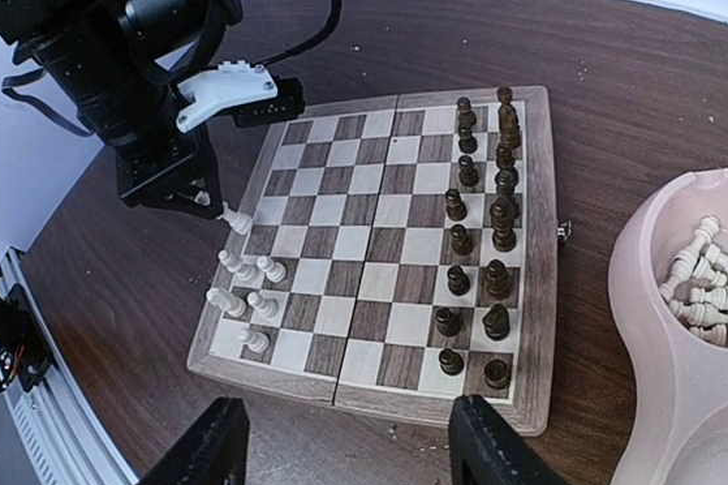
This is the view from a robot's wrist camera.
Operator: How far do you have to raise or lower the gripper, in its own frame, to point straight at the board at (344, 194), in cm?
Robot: For the arm to point straight at the board at (344, 194), its up/down shift in the tool frame is 7.5 cm down.
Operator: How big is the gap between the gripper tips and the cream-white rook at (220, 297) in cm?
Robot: Close to 25.9 cm.
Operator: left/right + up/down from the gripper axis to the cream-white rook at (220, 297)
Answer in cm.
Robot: You'd move 9.7 cm to the left and 12.7 cm down.
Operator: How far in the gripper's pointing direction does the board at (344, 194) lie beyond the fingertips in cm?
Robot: I'd say 28.4 cm.
